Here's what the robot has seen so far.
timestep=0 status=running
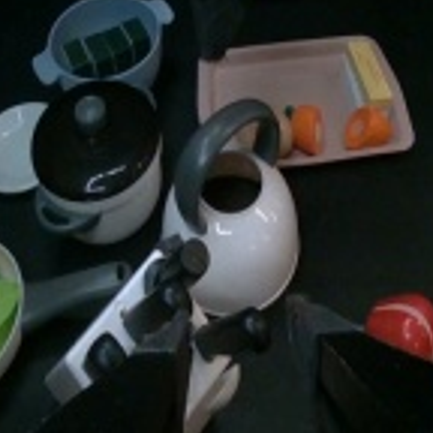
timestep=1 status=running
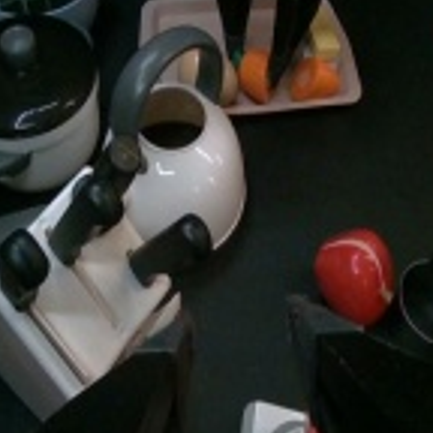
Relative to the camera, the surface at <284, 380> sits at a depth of 31.6 centimetres.
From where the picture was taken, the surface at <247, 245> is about 36.6 centimetres away.
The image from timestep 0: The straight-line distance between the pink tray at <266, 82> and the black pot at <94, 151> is 20.3 centimetres.
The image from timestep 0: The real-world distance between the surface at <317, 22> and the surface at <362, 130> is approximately 14.6 centimetres.
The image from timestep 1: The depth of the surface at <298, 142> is 41.7 centimetres.
